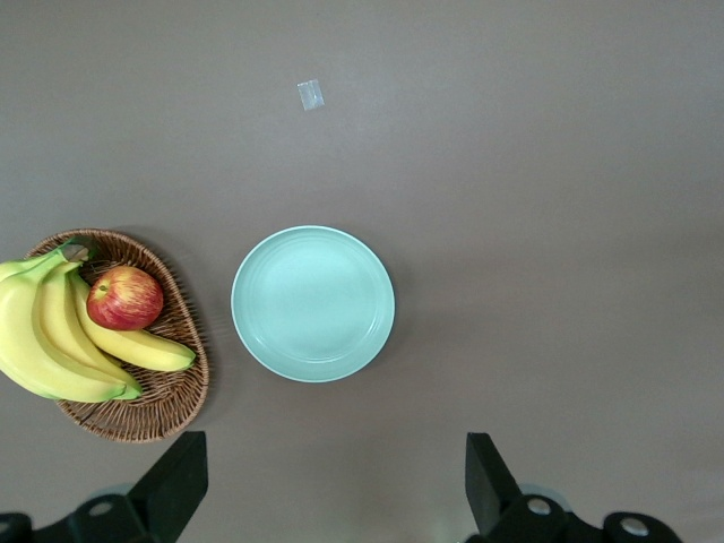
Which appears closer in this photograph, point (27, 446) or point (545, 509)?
point (545, 509)

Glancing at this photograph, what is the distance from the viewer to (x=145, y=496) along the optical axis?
0.113 m

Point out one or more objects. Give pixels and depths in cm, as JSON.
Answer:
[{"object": "mint-green plate", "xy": [313, 304], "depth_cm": 55.2}, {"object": "small pale scrap", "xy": [311, 95], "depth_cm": 50.3}, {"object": "wicker basket", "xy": [171, 390], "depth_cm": 56.7}]

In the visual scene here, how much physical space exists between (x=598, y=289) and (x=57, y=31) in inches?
27.88

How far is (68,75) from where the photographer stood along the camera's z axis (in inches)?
19.54

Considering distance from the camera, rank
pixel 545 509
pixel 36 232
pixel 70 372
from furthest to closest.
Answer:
1. pixel 36 232
2. pixel 70 372
3. pixel 545 509

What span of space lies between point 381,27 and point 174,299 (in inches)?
15.65

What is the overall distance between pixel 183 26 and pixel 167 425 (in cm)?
48.1

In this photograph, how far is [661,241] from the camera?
543 millimetres

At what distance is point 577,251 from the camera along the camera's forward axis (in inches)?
21.45

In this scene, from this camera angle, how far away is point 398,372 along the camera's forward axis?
57.8 centimetres

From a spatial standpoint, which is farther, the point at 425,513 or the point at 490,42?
the point at 425,513

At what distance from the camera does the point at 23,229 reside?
532 mm

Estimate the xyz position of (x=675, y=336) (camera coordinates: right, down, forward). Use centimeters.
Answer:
(40.7, 7.9, 57.0)

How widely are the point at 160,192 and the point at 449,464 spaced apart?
0.521 m

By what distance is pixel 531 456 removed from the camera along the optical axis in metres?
0.606

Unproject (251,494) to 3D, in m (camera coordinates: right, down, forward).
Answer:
(-0.161, 0.309, 0.617)

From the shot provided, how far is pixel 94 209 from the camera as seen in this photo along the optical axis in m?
0.528
